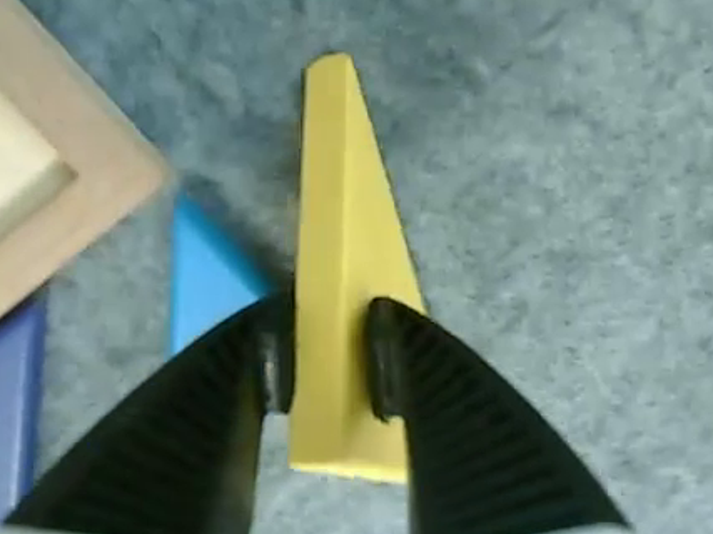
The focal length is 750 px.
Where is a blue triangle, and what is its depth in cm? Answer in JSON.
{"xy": [217, 282], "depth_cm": 13.3}
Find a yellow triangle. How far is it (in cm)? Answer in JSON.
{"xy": [356, 262], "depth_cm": 12.2}
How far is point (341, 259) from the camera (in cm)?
11.9
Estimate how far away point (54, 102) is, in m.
0.121
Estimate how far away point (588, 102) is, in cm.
14.3
